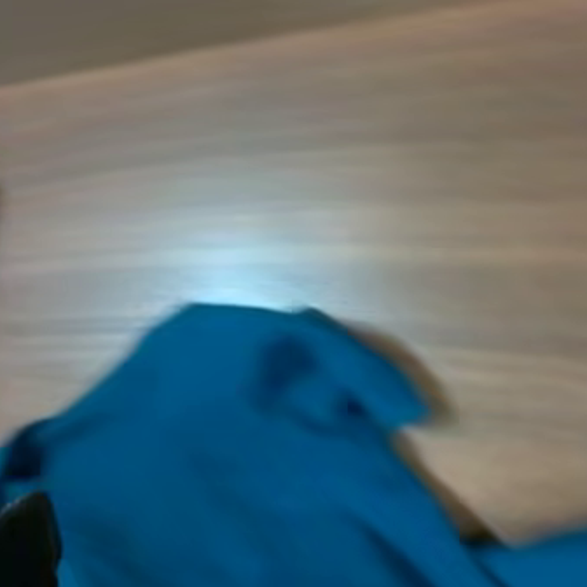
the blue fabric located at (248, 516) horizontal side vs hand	left
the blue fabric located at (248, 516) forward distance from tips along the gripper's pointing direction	20.2 centimeters
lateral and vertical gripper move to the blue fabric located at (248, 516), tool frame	left by 6.1 centimeters and down by 19.6 centimeters
